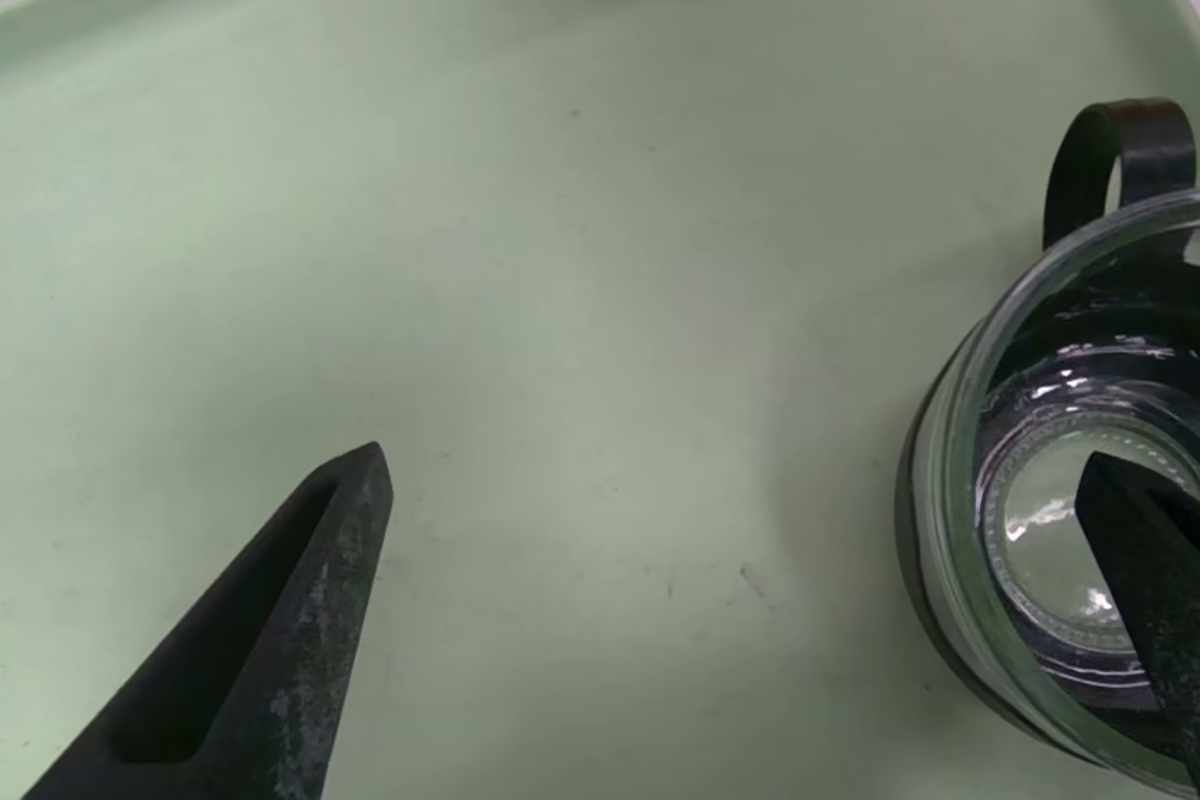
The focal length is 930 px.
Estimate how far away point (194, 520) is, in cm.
17.0
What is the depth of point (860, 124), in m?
0.17
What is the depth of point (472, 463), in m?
0.17
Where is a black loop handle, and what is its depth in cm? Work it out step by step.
Location: (1127, 132)
Endpoints: (1047, 185), (1189, 126)
Size in the image = √((1189 - 1047)² + (185 - 126)²) = 154 px
Real size ≈ 2.3 cm
Distance from the camera = focal length × real size / size in the image = 930 × 2.3 / 154 = 13.9 cm
